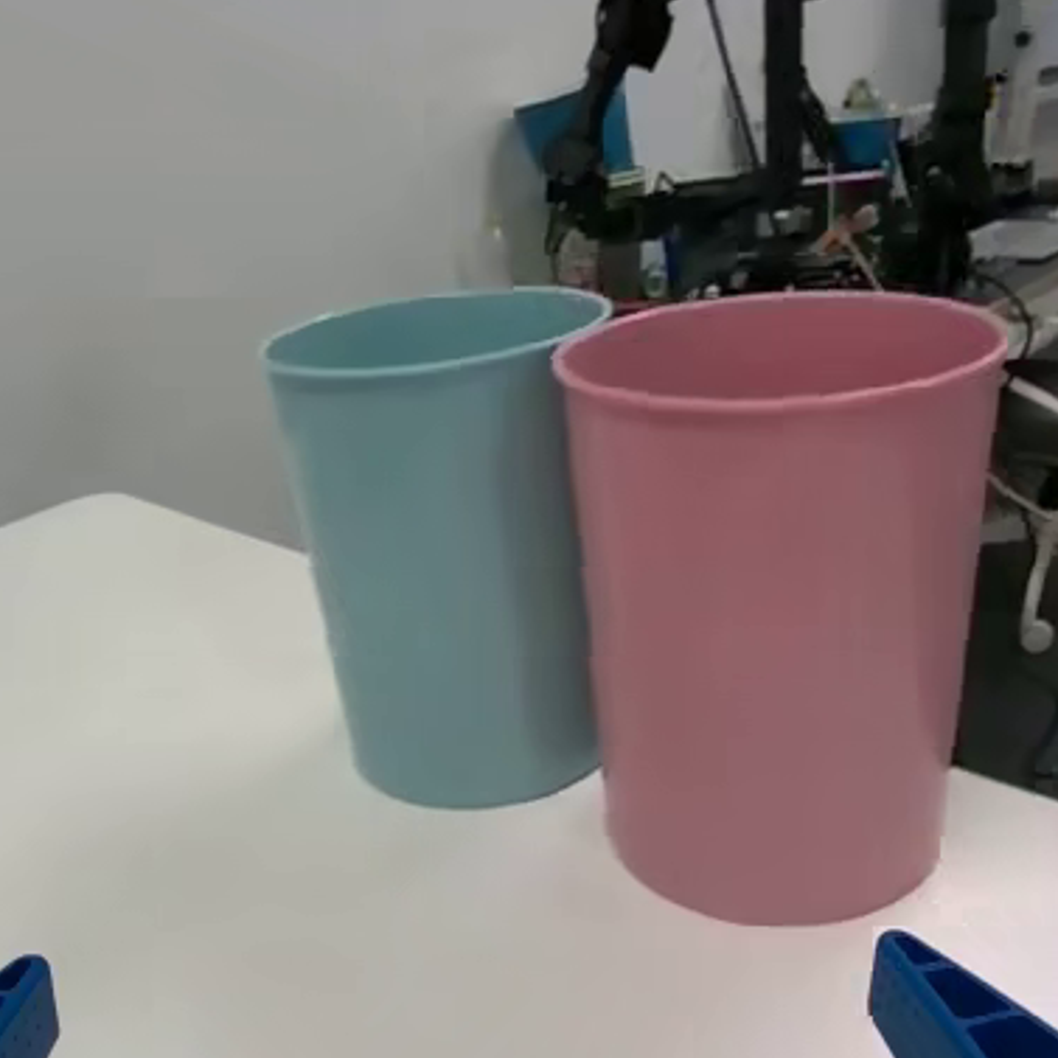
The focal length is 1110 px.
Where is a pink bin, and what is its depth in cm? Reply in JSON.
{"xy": [778, 554], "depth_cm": 36.9}
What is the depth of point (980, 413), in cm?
36.0
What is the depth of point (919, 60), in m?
2.802
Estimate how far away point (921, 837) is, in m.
0.448
